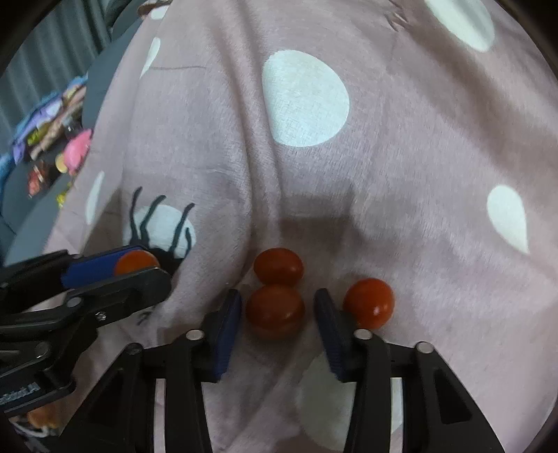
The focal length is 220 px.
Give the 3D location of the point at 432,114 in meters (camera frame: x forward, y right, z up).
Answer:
(0.110, 0.117, 0.094)

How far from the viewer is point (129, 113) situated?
17.7 cm

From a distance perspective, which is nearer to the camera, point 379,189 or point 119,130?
point 379,189

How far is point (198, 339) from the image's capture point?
7.2 centimetres

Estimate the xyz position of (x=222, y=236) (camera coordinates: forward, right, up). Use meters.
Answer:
(0.117, -0.031, 0.001)

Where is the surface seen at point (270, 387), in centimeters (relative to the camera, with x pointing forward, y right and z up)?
(10.0, -0.4, -8.4)

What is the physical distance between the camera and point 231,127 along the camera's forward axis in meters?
0.118

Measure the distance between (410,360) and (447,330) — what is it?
6.7 centimetres

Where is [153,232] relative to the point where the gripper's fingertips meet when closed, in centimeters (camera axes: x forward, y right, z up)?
(0.5, -8.9, 4.1)

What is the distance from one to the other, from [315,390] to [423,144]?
17.2 cm

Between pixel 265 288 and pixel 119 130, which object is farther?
pixel 119 130

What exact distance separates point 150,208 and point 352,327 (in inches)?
5.74

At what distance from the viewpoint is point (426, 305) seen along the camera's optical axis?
10.6cm

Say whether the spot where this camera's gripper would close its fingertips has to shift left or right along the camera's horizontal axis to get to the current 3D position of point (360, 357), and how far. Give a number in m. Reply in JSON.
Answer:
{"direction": "right", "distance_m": 0.029}

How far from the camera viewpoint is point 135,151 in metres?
0.131

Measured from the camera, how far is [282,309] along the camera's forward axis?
10.4cm

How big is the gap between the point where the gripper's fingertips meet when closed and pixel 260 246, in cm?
3.5

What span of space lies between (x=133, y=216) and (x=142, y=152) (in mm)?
49

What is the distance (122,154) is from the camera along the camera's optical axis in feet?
0.557

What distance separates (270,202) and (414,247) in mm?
96

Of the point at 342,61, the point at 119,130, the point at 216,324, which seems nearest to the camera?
the point at 216,324

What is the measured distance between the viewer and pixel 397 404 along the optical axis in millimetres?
83

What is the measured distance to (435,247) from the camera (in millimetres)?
103

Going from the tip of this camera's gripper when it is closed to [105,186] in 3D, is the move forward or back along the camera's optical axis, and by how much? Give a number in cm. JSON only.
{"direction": "forward", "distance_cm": 4.9}

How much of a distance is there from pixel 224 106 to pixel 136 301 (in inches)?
4.88

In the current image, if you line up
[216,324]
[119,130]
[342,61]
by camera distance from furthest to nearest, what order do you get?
[119,130] > [342,61] > [216,324]
